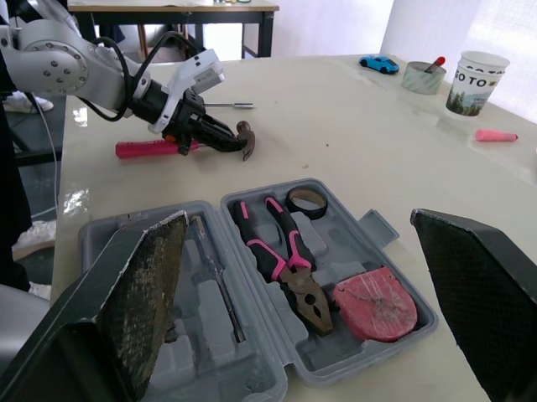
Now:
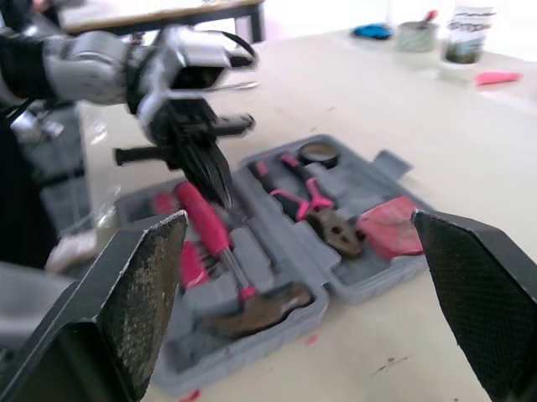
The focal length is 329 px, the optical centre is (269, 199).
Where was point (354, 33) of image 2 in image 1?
[361, 63]
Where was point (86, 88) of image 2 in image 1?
moved
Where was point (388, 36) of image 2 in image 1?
[395, 72]
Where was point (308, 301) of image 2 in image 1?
[266, 384]
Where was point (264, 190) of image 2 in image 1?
[241, 238]
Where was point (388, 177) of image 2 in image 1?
[373, 242]
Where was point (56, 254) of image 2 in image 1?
[25, 239]
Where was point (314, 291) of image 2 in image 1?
[275, 372]
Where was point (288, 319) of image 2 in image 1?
out of view
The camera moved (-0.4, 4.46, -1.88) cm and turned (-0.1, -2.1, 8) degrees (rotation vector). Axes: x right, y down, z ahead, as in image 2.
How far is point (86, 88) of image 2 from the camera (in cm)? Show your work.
Same point in image 1: it moved, so can't triangulate
Depth by eye: about 31.8 cm
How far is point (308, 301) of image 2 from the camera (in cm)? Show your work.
Same point in image 1: (266, 384)
Lens distortion: small
Without the rotation = (266, 384) rotated by (0.1, 2.1, -8) degrees = (304, 381)
Shift in y = 381 - 301 = 80 px
Pixels from centre = 381 - 199 = 182 px
Depth = (focal length * move down - pixels from centre * move ahead) / shift = (329 * 4.46 - 182 * (-1.88)) / 80 = (1467.34 - (-342.16)) / 80 = 1809.5 / 80 = 22.6 cm
